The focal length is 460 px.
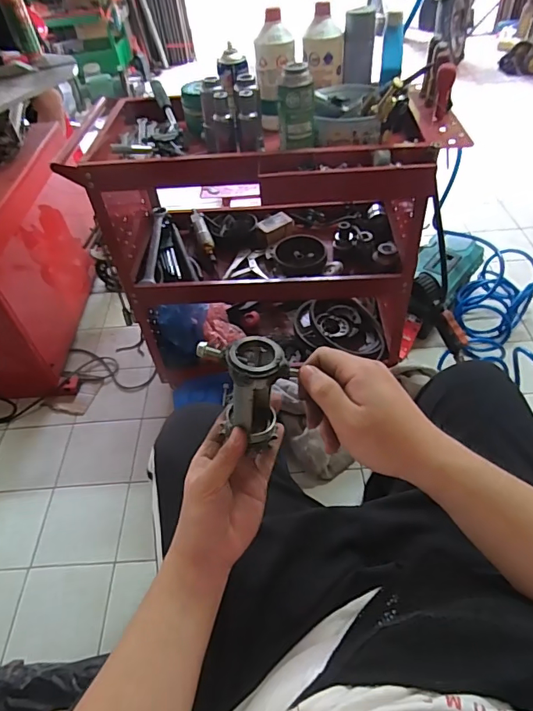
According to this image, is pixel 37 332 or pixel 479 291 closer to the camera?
pixel 37 332

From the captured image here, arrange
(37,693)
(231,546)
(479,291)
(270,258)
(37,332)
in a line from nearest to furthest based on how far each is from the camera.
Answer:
(231,546), (37,693), (270,258), (37,332), (479,291)

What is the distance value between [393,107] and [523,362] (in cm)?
67.6

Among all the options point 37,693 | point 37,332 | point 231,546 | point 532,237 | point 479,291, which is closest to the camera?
point 231,546

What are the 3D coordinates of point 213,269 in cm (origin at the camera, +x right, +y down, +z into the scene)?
(-14.4, -23.4, 125.4)

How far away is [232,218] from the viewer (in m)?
1.337

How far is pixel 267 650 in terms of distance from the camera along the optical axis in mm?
436

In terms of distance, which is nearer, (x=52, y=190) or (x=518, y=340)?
(x=518, y=340)

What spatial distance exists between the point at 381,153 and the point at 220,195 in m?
1.254

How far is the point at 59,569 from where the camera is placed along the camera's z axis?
1078 mm

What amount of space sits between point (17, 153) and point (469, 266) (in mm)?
1459

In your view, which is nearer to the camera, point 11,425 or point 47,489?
point 47,489

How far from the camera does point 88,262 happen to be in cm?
185.0

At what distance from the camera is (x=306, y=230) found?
131.1 centimetres

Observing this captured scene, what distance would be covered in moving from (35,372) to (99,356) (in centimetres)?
23.6

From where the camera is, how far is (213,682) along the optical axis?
436 mm

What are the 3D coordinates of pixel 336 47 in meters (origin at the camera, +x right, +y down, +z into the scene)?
(0.149, -0.653, 0.980)

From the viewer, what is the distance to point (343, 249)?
1212mm

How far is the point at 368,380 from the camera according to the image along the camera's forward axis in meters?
0.367

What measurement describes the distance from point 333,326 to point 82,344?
886 millimetres

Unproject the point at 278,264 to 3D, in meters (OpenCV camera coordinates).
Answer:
(0.031, -0.234, 1.191)

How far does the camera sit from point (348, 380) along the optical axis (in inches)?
14.92

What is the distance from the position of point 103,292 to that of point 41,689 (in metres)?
1.409
